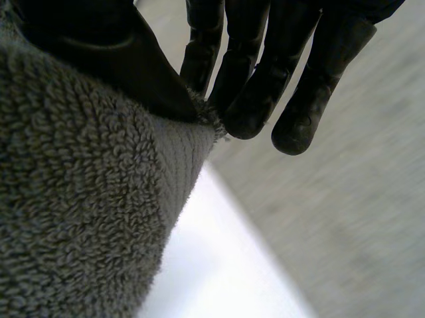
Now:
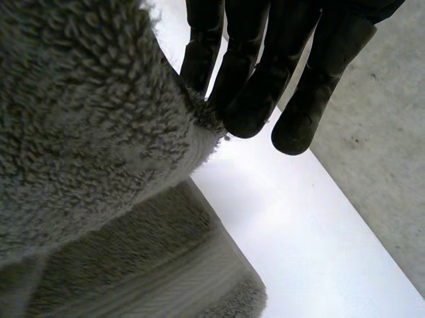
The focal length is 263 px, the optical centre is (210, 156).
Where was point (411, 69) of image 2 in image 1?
[305, 158]
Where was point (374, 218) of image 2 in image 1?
[288, 273]
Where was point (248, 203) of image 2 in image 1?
[174, 281]
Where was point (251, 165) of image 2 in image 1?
[181, 244]
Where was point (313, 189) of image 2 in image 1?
[236, 254]
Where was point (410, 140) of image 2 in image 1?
[308, 211]
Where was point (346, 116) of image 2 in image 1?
[264, 189]
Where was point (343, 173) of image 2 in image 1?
[264, 235]
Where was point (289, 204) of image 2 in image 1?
[212, 274]
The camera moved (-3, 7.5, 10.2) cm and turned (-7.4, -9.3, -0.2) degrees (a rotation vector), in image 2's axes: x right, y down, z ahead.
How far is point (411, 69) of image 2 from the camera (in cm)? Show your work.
In image 1: (305, 158)
Lens distortion: small
Corrected for the turn = (305, 158) rotated by (7.4, 9.3, 0.2) degrees = (358, 123)
Parallax in y = 123 - 69 = 54 px
Pixels from centre = 123 - 156 = -33 px
Depth = (focal length · move down - pixels from centre · move ahead) / parallax = (263 · 7.5 - (-33) · 10.2) / 54 = (1972.5 - (-336.6)) / 54 = 2309.1 / 54 = 42.8 cm
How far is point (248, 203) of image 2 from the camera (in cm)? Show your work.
In image 1: (174, 281)
Lens distortion: small
Corrected for the turn = (174, 281) rotated by (7.4, 9.3, 0.2) degrees = (217, 241)
Parallax in y = 241 - 203 = 38 px
Pixels from centre = 241 - 156 = 85 px
Depth = (focal length · move down - pixels from centre · move ahead) / parallax = (263 · 7.5 - 85 · 10.2) / 38 = (1972.5 - 867) / 38 = 1105.5 / 38 = 29.1 cm
